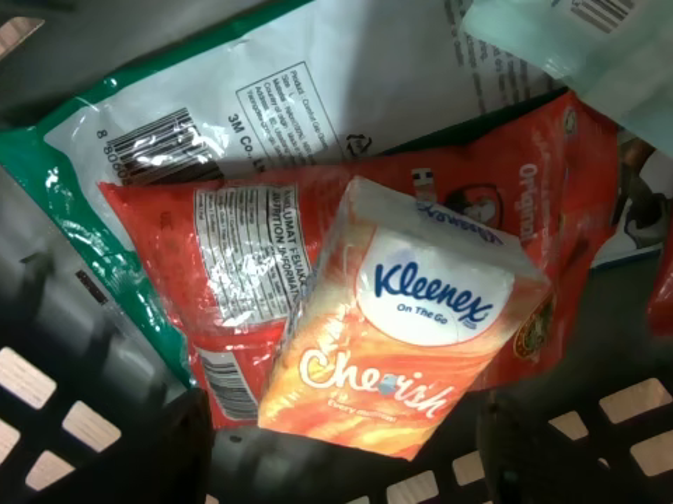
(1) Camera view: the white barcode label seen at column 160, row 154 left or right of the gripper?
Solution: Left.
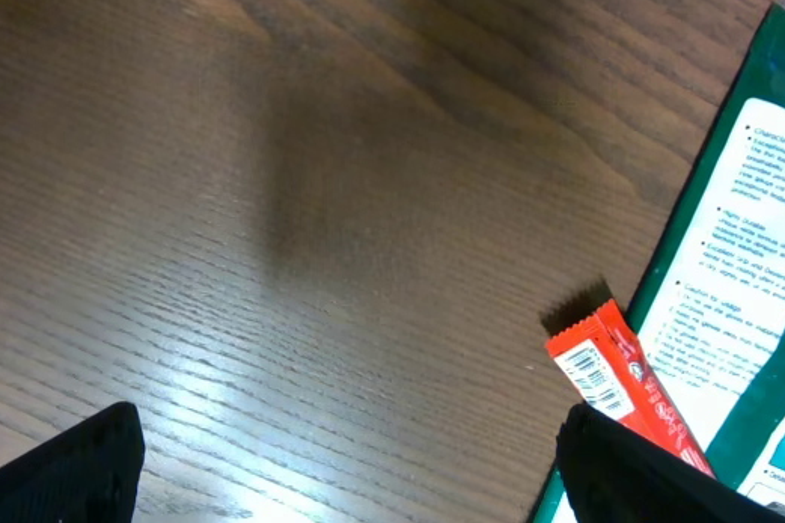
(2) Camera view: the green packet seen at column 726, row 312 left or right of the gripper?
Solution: Right.
